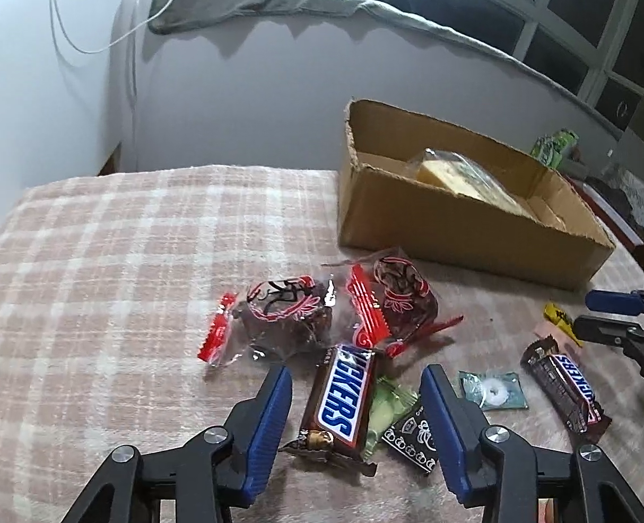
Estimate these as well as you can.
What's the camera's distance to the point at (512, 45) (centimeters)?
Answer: Approx. 124 centimetres
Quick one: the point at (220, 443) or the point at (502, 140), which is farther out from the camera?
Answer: The point at (502, 140)
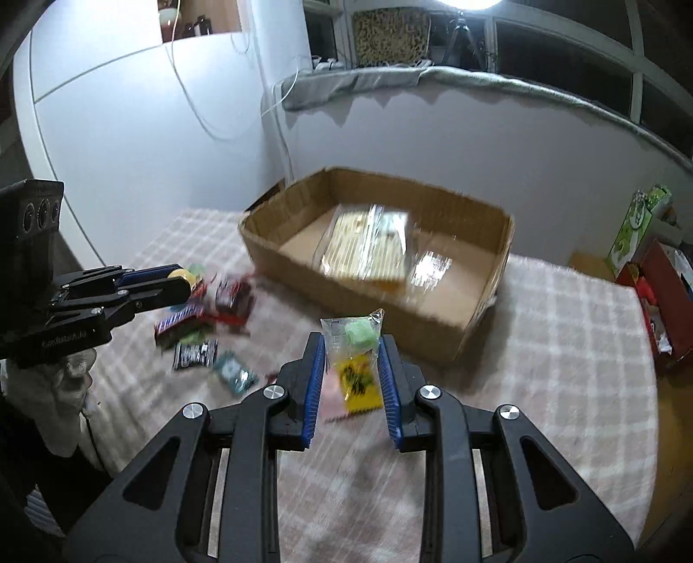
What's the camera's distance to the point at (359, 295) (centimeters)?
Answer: Approx. 19 centimetres
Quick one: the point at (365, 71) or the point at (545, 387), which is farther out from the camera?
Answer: The point at (365, 71)
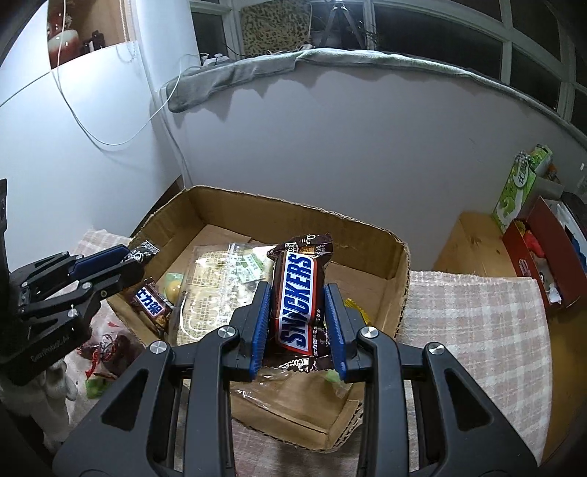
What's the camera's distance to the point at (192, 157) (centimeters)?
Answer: Approx. 67 centimetres
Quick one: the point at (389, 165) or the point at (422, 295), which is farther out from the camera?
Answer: The point at (389, 165)
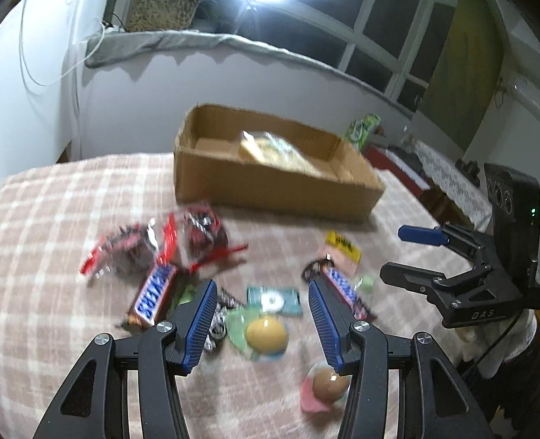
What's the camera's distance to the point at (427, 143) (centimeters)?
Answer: Approx. 116 centimetres
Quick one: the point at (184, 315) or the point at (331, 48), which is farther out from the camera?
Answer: The point at (331, 48)
